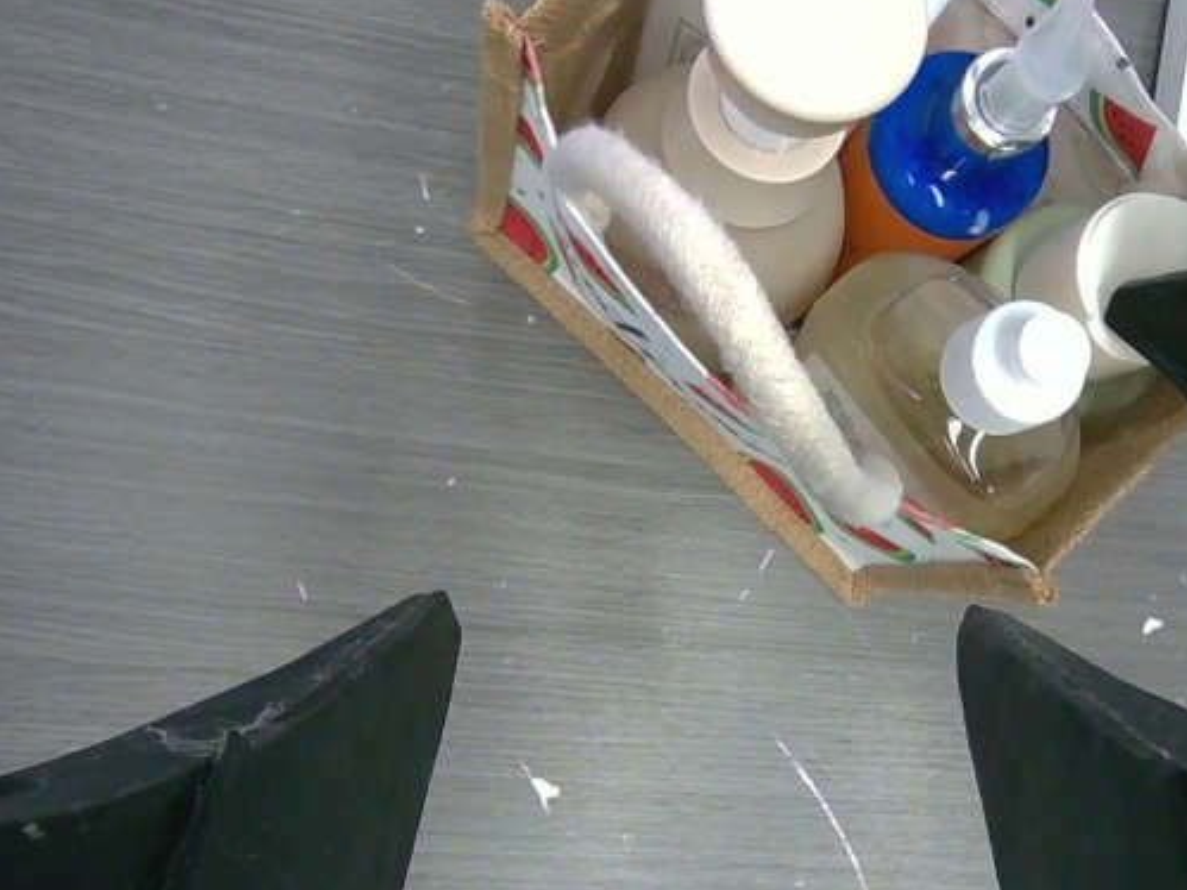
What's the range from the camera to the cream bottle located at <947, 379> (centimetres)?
22.8 centimetres
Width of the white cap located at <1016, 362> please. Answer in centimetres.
3.5 centimetres
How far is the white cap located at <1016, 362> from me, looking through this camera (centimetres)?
21.4 centimetres
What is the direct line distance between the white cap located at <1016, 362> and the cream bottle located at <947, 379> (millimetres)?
19 millimetres
